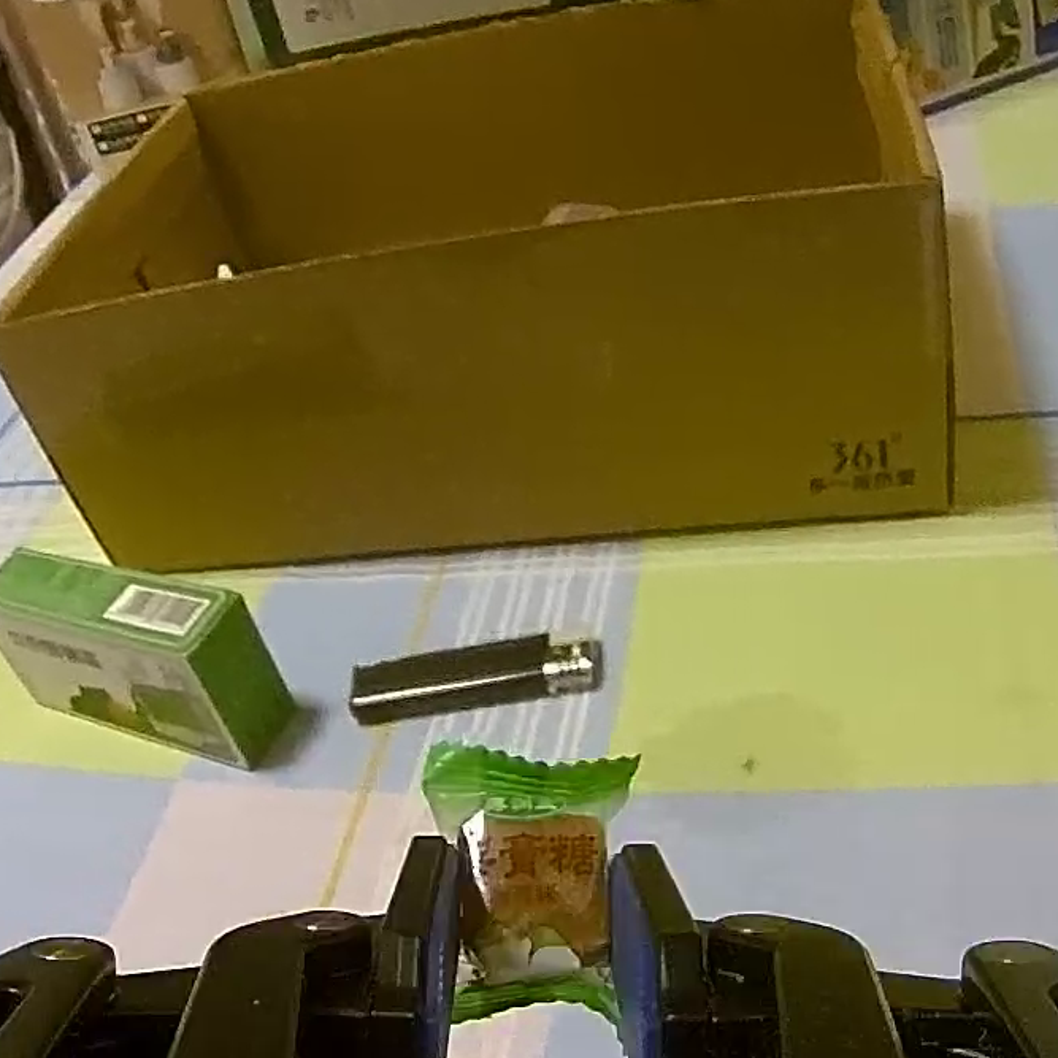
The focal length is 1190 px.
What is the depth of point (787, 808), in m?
0.33
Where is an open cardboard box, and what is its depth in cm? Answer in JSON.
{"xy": [536, 346], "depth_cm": 37.1}
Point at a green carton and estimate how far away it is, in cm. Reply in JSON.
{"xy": [130, 657], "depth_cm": 36.7}
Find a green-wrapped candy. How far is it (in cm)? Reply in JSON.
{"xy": [532, 868], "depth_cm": 13.9}
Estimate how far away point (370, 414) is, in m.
0.40
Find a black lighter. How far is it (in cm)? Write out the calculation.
Position in the image: (478, 678)
Opposite edges: (348, 696), (603, 656)
Size in pixels = sqrt((603 - 348)^2 + (696 - 656)^2) = 258 px
Actual size ≈ 8.5 cm
Depth = focal length * actual size / size in pixels = 1190 * 8.5 / 258 = 39.2 cm
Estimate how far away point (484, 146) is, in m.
0.54
